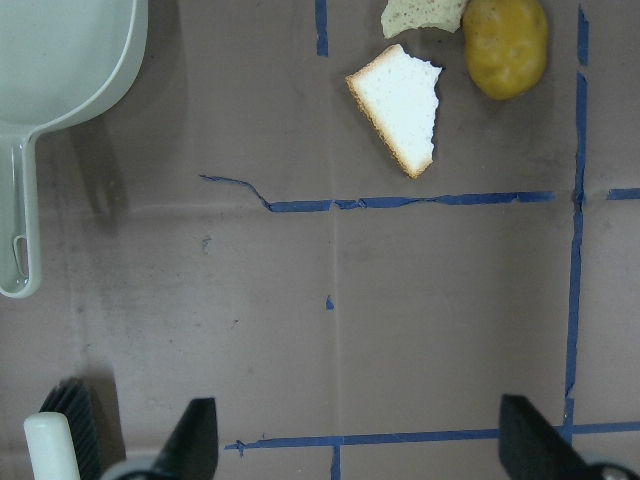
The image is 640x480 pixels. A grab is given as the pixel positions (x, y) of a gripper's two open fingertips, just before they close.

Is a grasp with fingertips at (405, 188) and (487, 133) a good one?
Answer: No

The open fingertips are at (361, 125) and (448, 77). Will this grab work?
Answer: Yes

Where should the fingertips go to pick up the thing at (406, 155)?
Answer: [[369, 137], [451, 78]]

